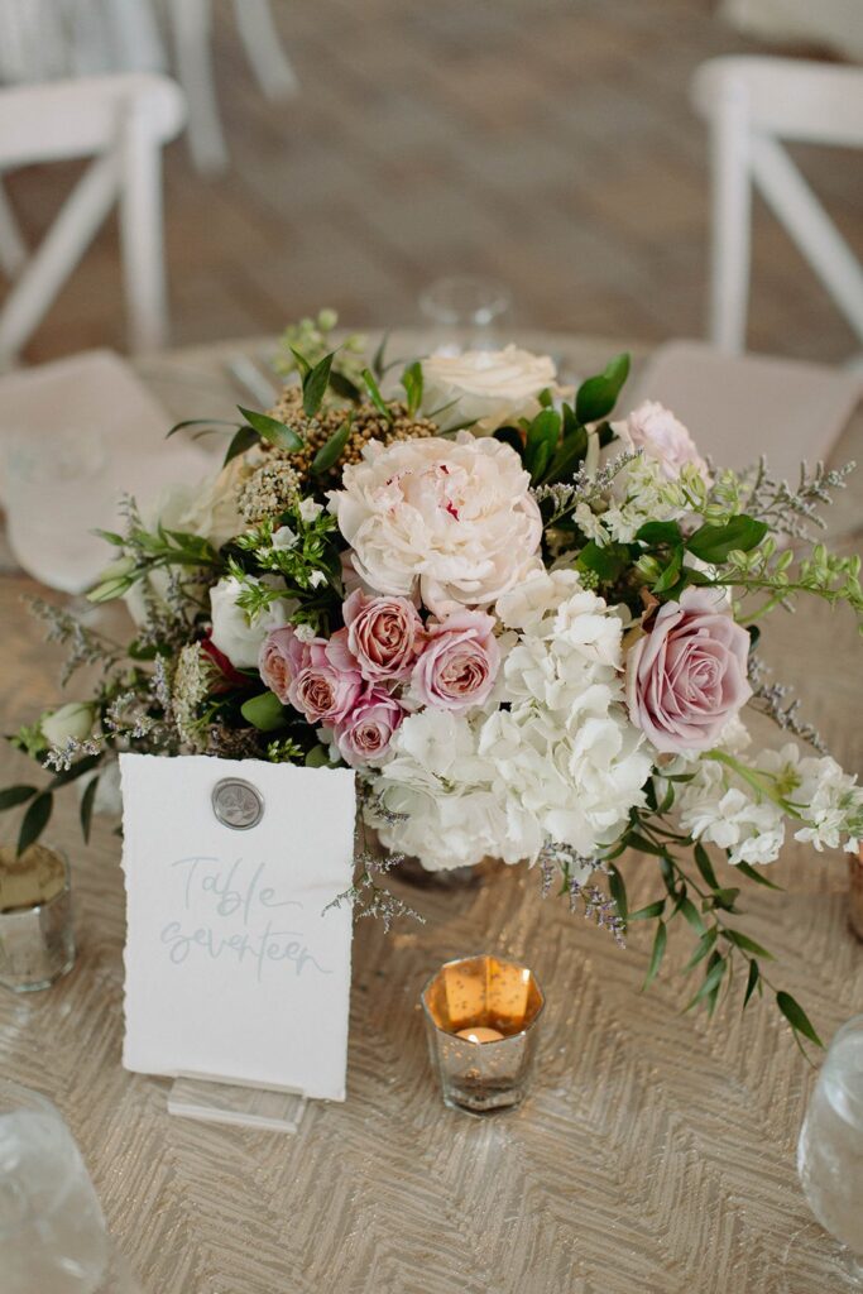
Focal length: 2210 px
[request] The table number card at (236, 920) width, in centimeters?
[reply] 11.7 centimeters
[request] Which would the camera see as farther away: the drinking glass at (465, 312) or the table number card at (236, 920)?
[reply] the drinking glass
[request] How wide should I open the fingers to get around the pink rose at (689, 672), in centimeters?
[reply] 6.2 centimeters
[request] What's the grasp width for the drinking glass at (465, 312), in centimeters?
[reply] 6.9 centimeters
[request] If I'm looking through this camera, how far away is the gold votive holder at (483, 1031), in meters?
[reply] 1.205 meters
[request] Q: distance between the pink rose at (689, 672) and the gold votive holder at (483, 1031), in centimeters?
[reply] 25.2 centimeters
